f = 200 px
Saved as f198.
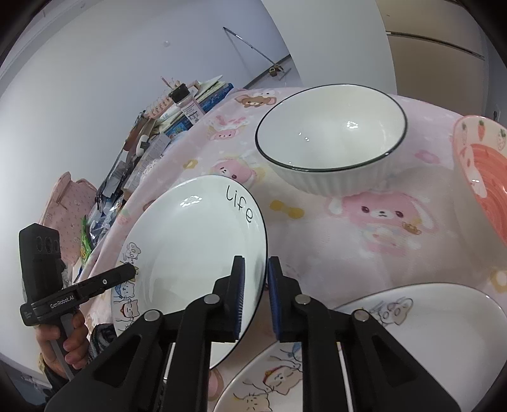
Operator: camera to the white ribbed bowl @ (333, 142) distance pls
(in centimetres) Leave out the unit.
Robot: 15.7
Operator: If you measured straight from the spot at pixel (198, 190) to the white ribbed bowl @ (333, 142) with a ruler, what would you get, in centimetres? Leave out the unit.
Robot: 14.4
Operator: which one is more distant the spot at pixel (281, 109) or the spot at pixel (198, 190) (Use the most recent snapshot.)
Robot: spot at pixel (198, 190)
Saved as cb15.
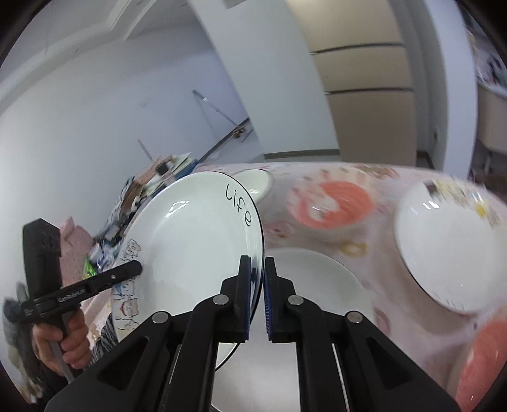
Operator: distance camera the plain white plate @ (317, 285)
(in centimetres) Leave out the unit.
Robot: 19.4
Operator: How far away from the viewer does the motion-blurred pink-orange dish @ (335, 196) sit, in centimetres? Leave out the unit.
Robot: 27.5
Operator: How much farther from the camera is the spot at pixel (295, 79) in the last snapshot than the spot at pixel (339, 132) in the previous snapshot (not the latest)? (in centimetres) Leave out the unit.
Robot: 116.0
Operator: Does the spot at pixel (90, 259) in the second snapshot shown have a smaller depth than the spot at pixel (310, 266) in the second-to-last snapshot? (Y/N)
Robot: N.
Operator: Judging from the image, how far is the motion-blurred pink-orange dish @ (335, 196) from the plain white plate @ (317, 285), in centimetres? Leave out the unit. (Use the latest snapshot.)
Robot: 14.2
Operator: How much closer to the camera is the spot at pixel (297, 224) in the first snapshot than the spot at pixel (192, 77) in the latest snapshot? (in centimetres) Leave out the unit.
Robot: 228.6
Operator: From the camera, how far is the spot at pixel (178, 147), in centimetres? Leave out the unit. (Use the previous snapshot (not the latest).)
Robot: 29.4
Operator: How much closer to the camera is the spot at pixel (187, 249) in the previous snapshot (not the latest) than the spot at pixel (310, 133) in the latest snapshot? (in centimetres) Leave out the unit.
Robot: 146.4
